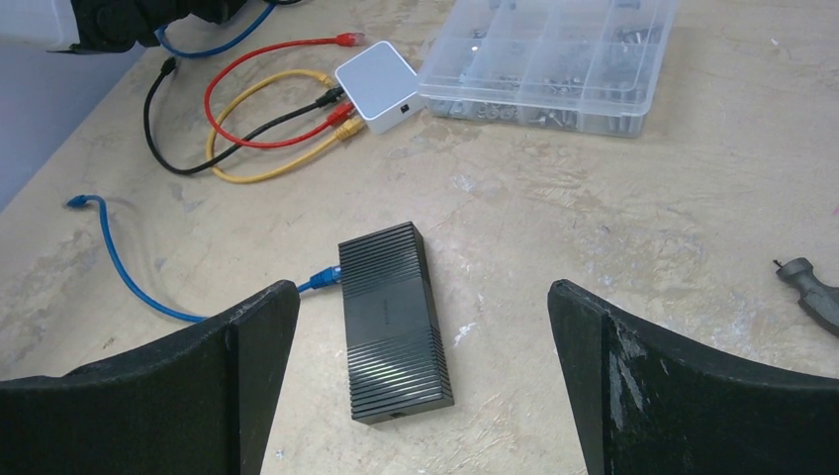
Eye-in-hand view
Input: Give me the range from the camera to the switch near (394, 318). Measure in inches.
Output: 12.2 inches
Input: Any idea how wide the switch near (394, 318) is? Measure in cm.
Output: 6.9 centimetres
